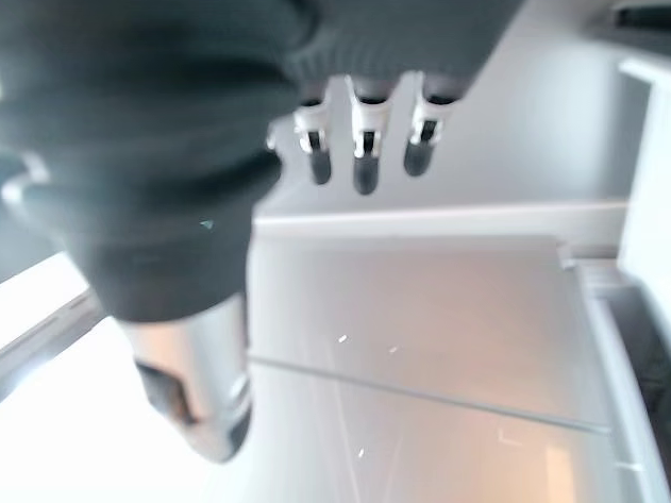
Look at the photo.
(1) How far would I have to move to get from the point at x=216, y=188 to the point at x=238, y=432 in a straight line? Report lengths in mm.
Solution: about 78 millimetres
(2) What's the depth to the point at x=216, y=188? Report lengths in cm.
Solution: about 6.5 centimetres
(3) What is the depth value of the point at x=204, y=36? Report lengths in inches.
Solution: about 2.0 inches
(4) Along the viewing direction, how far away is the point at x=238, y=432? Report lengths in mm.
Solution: about 101 millimetres
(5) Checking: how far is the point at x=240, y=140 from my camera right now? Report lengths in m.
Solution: about 0.064 metres
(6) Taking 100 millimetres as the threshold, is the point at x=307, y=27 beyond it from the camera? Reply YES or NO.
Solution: NO
